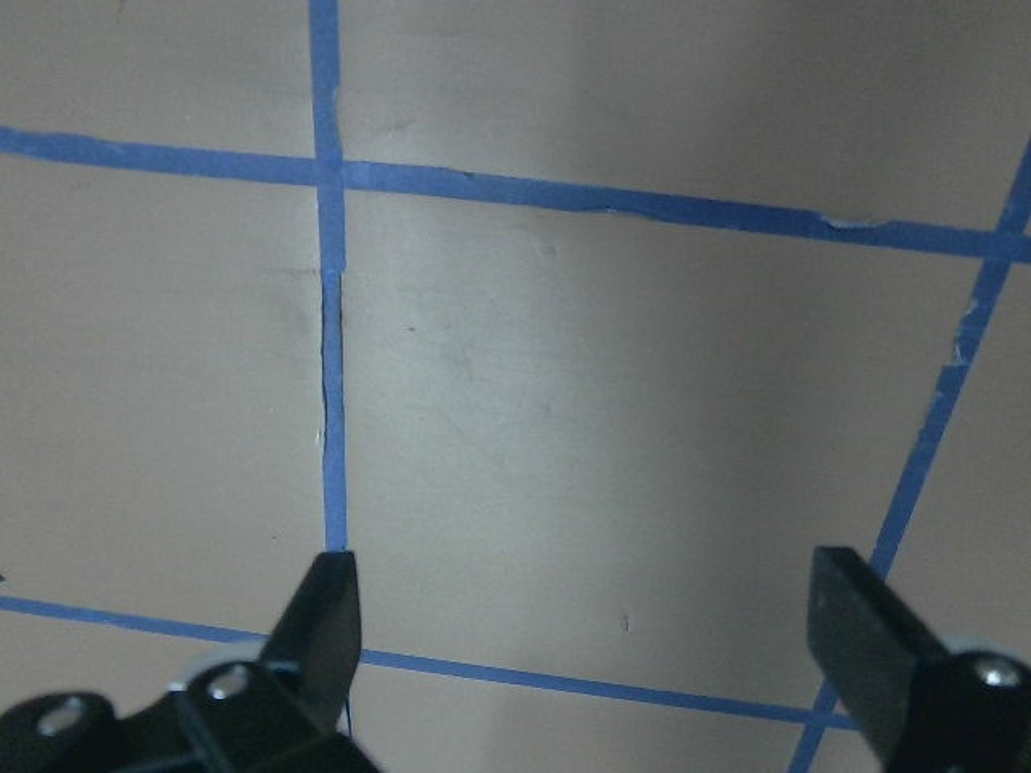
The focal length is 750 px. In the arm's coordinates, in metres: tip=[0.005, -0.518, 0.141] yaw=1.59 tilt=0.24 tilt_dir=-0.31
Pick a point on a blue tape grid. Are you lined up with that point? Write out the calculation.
Blue tape grid: pixel (1001, 248)
Where the gripper would land: (594, 330)
Gap right in the picture ≈ 0.142 m
Gap up in the picture ≈ 0.032 m
Picture right, in the arm's axes = (cos(yaw), sin(yaw)) = (cos(1.59), sin(1.59)) = (-0.019, 1.000)
Picture up, in the arm's axes = (-sin(yaw), cos(yaw)) = (-1.000, -0.019)
Move = gap right × picture right + gap up × picture up = 0.142 × (-0.019, 1.000) + 0.032 × (-1.000, -0.019) = (-0.035, 0.141) m
Goal = tip + move = (0.005, -0.518) + (-0.035, 0.141) = (-0.030, -0.377) m
Length of the move = √((-0.035)² + 0.141²) = 0.145 m
Lined up (within 0.02 m)? 0.145 ≥ 0.02, so no
